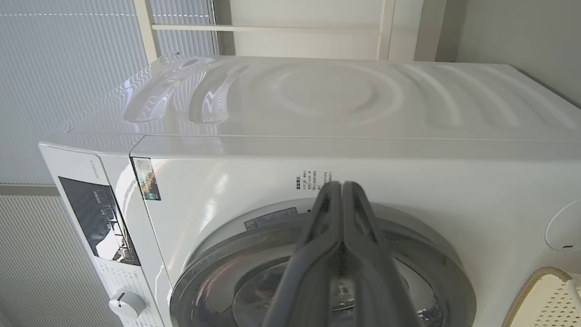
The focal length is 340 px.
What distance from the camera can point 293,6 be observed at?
108.0cm

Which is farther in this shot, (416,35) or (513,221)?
(416,35)

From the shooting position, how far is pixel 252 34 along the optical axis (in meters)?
1.144

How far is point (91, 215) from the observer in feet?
1.628

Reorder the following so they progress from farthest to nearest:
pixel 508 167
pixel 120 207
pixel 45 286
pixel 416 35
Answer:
1. pixel 45 286
2. pixel 416 35
3. pixel 120 207
4. pixel 508 167

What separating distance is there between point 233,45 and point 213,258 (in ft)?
2.971

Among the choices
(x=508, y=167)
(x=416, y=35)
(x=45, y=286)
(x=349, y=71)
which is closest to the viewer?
(x=508, y=167)

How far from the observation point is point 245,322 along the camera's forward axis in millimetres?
562

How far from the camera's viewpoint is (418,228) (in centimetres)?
41.4

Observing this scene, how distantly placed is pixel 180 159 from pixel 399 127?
287 millimetres

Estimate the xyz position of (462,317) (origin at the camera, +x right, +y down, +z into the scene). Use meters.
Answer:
(0.247, 0.222, 0.469)

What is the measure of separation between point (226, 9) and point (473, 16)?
0.777 metres

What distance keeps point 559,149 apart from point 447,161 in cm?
16.0

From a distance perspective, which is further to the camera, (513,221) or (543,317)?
(543,317)

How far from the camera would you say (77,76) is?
4.272 feet

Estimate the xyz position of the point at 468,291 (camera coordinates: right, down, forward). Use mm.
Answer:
(240, 174, 440)

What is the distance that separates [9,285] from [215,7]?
6.394 feet

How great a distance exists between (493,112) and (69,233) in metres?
1.907

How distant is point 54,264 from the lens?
6.147 ft

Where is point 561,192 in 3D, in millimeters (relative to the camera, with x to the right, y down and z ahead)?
(352, 40, 397)

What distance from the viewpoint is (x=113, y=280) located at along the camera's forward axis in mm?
571

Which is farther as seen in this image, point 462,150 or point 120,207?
point 120,207

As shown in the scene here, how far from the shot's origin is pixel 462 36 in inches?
37.20
